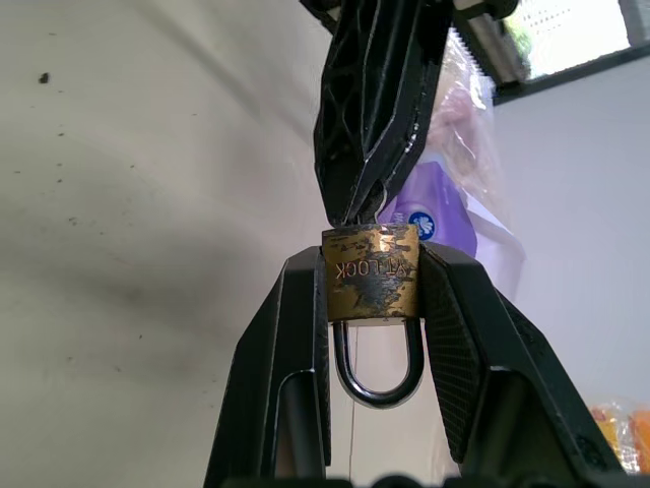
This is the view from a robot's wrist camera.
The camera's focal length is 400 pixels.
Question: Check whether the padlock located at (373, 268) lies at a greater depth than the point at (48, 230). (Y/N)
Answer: N.

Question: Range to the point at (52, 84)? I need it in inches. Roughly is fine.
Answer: About 6 in.

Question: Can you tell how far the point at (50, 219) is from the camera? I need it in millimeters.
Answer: About 139 mm.

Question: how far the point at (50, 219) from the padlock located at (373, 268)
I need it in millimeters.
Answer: About 117 mm.

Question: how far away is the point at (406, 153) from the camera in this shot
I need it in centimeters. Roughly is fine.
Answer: About 12 cm.

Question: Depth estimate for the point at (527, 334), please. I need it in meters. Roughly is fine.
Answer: About 0.07 m.

